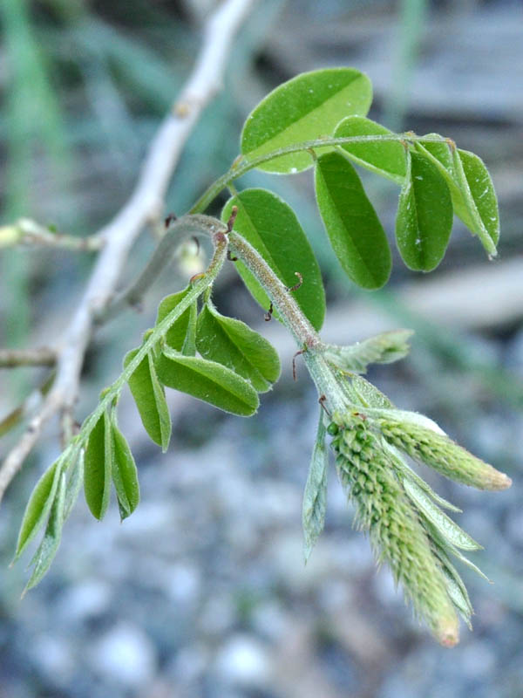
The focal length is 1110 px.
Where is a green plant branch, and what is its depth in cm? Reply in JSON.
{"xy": [325, 141], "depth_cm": 16.3}
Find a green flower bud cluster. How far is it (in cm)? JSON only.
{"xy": [392, 522], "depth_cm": 14.0}
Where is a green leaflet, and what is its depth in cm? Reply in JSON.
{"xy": [315, 491], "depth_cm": 14.4}
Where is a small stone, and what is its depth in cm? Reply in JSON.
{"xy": [125, 656], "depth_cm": 38.2}
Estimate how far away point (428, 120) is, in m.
0.514
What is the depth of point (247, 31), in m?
0.513
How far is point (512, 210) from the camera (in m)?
0.491
